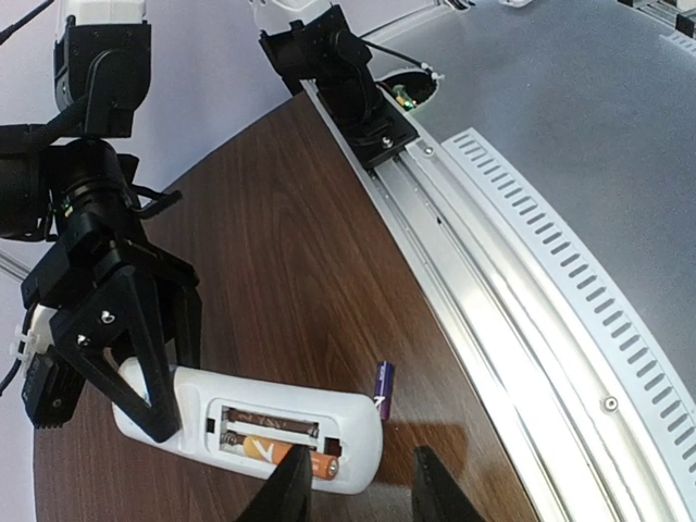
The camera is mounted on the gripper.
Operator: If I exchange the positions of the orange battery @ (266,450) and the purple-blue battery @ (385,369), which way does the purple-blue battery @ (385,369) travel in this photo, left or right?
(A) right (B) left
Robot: B
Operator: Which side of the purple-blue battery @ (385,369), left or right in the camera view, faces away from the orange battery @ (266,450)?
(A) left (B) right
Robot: B
